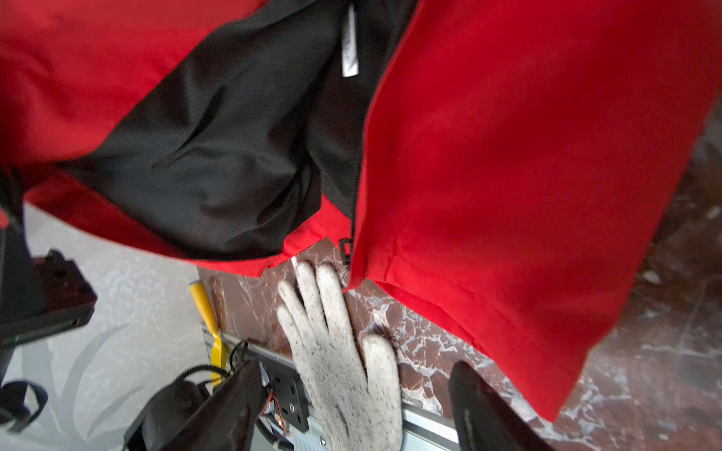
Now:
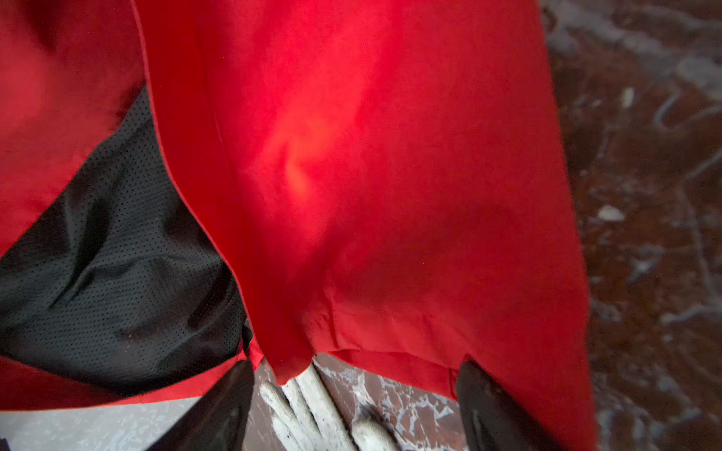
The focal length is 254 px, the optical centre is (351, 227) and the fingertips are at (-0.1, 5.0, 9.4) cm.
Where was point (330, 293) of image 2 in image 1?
[401, 243]
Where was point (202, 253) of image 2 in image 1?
[286, 163]
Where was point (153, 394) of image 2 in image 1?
[214, 263]
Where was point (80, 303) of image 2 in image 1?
[175, 170]
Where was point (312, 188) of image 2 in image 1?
[435, 164]
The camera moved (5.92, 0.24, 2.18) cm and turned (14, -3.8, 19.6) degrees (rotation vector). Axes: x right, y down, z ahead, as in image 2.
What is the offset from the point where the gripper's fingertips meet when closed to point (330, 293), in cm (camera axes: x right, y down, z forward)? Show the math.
Match in image 1: (401, 243)
Lens distortion: small
With the camera's turn undone = (401, 243) rotated by (-14, 3.8, -19.6) degrees = (434, 285)
Disparity in x = 434 - 330 = 104 px
Pixels from centre = 434 - 351 = 83 px
Depth = (focal length * move right - pixels from centre * move ahead) / disparity = (254 * 5.92 - 83 * 2.18) / 104 = (1503.68 - 180.94) / 104 = 1322.74 / 104 = 12.7 cm
Right of the camera ≈ -1.1 cm
Down from the camera ≈ 3.1 cm
Offset = (right, down, depth) - fingertips = (-1.1, 3.1, 12.7) - (-0.1, 5.0, 9.4) = (-1.0, -1.9, 3.3) cm
Is that point where the fingertips would close? no
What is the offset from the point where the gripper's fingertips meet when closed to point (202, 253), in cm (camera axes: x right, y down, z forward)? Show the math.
Match in image 1: (286, 163)
Lens distortion: small
With the camera's turn undone = (286, 163) rotated by (-14, 3.8, -19.6) degrees = (298, 247)
Disparity in x = 298 - 202 = 96 px
Pixels from centre = 298 - 351 = -53 px
Depth = (focal length * move right - pixels from centre * move ahead) / disparity = (254 * 5.92 - (-53) * 2.18) / 96 = (1503.68 - (-115.54)) / 96 = 1619.22 / 96 = 16.9 cm
Right of the camera = (x - centre x) * depth / focal length = (202 - 351) * 16.9 / 254 = -9.9 cm
Down from the camera = (y - centre y) * depth / focal length = (253 - 227) * 16.9 / 254 = 1.7 cm
Offset = (right, down, depth) - fingertips = (-9.9, 1.7, 16.9) - (-0.1, 5.0, 9.4) = (-9.8, -3.3, 7.5) cm
Is that point where the fingertips would close? no
